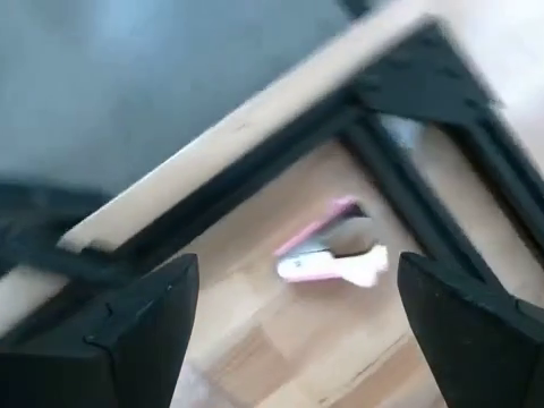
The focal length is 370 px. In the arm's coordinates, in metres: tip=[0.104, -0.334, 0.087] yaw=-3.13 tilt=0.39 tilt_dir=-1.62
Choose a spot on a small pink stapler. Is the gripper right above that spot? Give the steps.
Small pink stapler: pixel (331, 252)
Going straight down, the gripper lands at: (284, 241)
Gap right in the picture ~ 0.025 m
Gap up in the picture ~ -0.005 m
Picture right, in the arm's axes = (cos(yaw), sin(yaw)) = (cos(-3.13), sin(-3.13)) = (-1.000, -0.012)
Picture up, in the arm's axes = (-sin(yaw), cos(yaw)) = (0.012, -1.000)
Move = gap right * picture right + gap up * picture up = 0.025 * (-1.000, -0.012) + (-0.005) * (0.012, -1.000) = (-0.025, 0.005) m
Target = tip + move = (0.104, -0.334) + (-0.025, 0.005) = (0.079, -0.329) m
Distance to move = sqrt((-0.025)**2 + 0.005**2) = 0.025 m
Lined up (within 0.02 m)? 0.025 >= 0.02, so no
